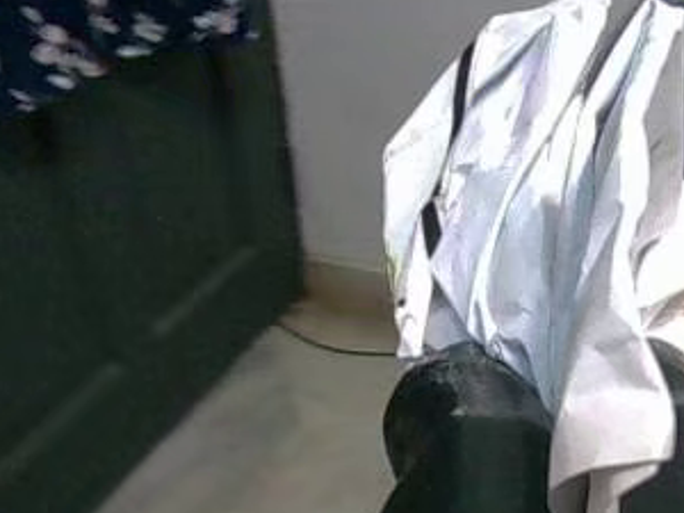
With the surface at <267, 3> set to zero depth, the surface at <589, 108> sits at -123.9 cm.
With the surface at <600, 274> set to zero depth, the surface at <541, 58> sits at 3.2 cm.
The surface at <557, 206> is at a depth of 9.9 cm.
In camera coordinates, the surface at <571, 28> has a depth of 10.9 cm.
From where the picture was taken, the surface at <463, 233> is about 10.8 cm away.
